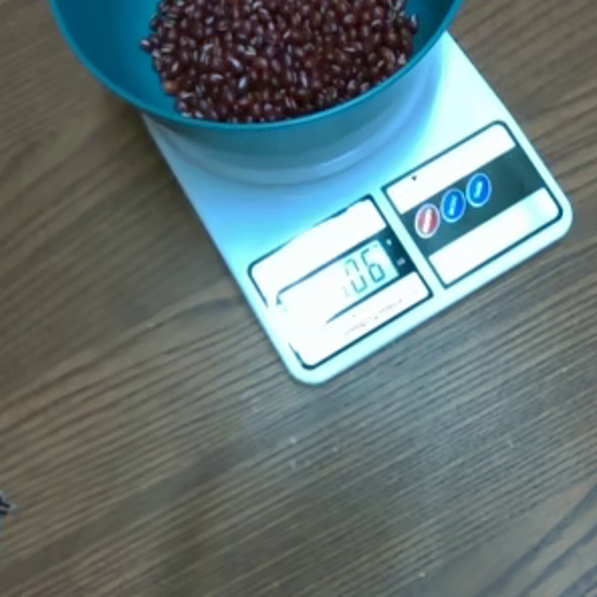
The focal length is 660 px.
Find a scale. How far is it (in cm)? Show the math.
Location: (368, 228)
Edges: (224, 258), (497, 97)
Size in pixels = √((497 − 224)² + (258 − 97)²) = 317 px
Physical size ≈ 15.2 cm
Depth = focal length × physical size ÷ size in pixels = 660 × 15.2 ÷ 317 = 31.6 cm
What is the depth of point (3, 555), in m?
0.298
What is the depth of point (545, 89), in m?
0.340
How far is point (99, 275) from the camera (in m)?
0.330
